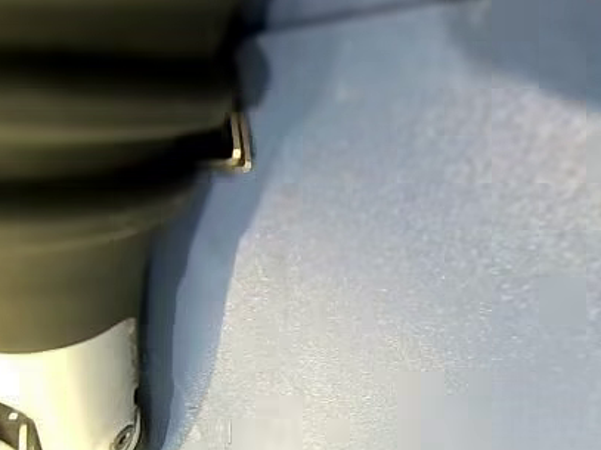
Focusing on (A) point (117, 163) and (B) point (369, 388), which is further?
(B) point (369, 388)

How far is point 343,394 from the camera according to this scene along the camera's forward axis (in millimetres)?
94

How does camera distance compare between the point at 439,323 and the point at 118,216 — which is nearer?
the point at 118,216

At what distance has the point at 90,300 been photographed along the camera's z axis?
0.236 feet

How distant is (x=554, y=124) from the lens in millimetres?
78

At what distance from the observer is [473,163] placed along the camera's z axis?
8.2 centimetres

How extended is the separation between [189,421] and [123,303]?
67mm

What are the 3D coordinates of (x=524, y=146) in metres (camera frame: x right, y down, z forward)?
(0.037, -0.012, 0.080)

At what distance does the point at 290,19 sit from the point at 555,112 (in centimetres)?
4.7

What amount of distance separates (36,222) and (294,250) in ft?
0.154

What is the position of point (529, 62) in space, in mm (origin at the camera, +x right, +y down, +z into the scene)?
(35, -24, 76)

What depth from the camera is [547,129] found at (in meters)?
0.078

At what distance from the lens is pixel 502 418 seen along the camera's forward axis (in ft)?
0.233

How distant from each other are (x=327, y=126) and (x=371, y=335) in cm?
4.1

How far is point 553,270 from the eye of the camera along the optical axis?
8.0 cm

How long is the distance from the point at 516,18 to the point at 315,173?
0.126 ft

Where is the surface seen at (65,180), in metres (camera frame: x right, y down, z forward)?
(-0.031, -0.006, 0.062)

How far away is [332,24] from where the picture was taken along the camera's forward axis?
8.5 centimetres

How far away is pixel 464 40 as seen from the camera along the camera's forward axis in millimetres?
77

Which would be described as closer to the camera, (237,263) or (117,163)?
(117,163)
